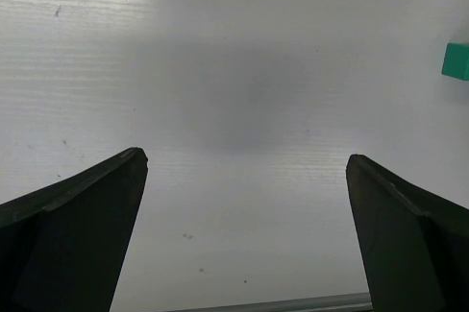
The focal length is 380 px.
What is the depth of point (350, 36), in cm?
31.9
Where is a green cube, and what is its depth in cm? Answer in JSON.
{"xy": [461, 59], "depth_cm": 32.9}
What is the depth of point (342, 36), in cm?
31.8
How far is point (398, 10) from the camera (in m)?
0.323
